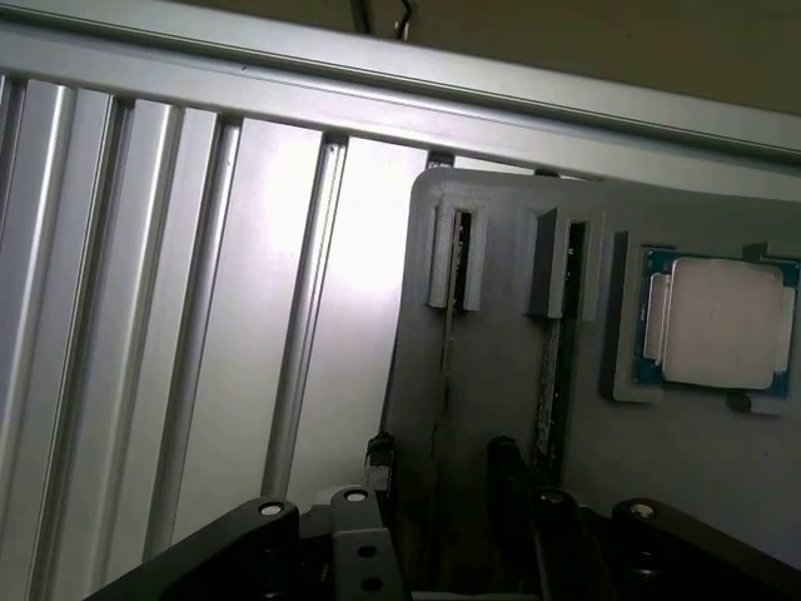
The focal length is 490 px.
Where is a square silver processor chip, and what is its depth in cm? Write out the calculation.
Pixel: (721, 318)
Endpoints: (649, 316), (788, 330)
Size in the image = sqrt((788 - 649)^2 + (330 - 316)^2) = 140 px
Actual size ≈ 4.7 cm
Distance = focal length * actual size / size in the image = 490 * 4.7 / 140 = 16.4 cm
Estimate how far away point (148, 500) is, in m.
0.180
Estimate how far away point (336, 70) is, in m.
0.177
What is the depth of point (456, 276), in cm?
15.0
